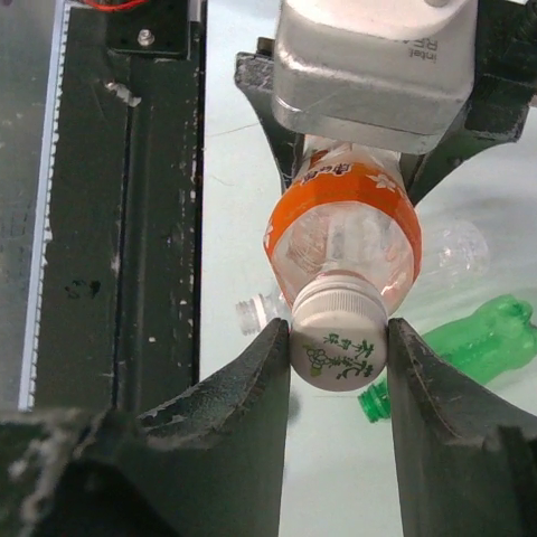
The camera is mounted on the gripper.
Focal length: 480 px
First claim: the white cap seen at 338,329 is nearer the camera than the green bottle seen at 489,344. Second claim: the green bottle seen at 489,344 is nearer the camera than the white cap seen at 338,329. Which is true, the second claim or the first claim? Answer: The first claim
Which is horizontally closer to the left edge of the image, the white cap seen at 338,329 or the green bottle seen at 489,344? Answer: The white cap
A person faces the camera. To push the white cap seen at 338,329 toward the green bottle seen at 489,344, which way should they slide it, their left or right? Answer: Left
